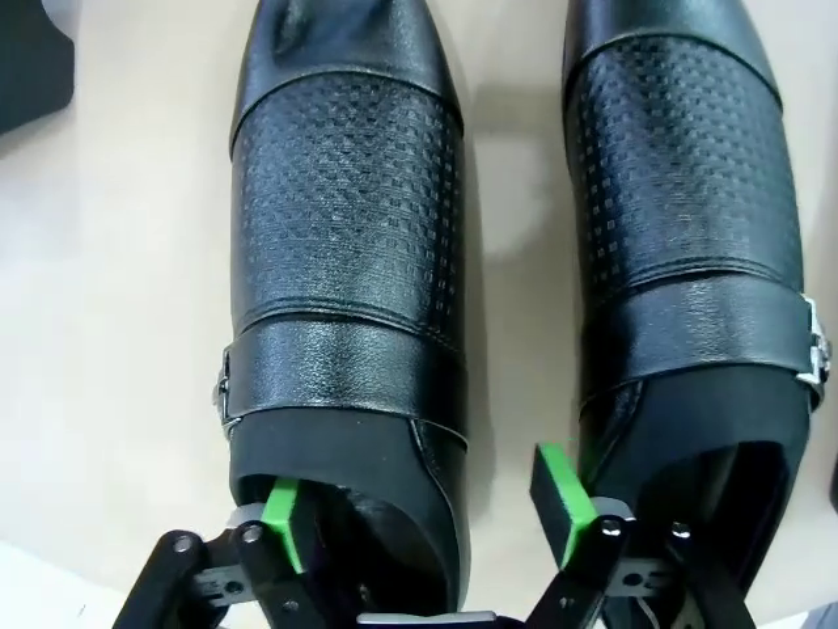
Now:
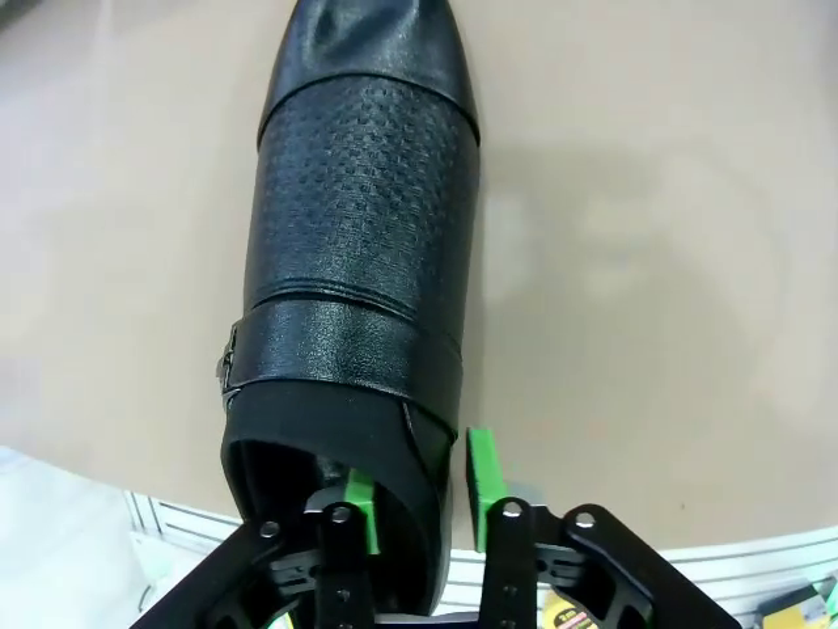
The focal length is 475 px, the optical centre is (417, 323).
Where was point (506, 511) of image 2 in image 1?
on the gripper
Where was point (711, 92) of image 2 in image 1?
hidden
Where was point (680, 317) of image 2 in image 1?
hidden
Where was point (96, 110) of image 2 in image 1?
out of view
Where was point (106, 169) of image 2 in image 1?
out of view
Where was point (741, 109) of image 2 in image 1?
hidden
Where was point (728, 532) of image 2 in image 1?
out of view
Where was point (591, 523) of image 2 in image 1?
on the gripper
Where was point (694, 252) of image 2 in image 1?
hidden
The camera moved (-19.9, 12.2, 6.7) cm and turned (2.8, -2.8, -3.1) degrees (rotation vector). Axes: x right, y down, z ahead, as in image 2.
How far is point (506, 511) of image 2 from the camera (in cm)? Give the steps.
Match in image 1: it moves with the camera, so can't triangulate
Depth ≈ 10.2 cm
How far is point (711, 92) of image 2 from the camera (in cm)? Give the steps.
Match in image 1: hidden, so can't triangulate
Depth ≈ 15.0 cm
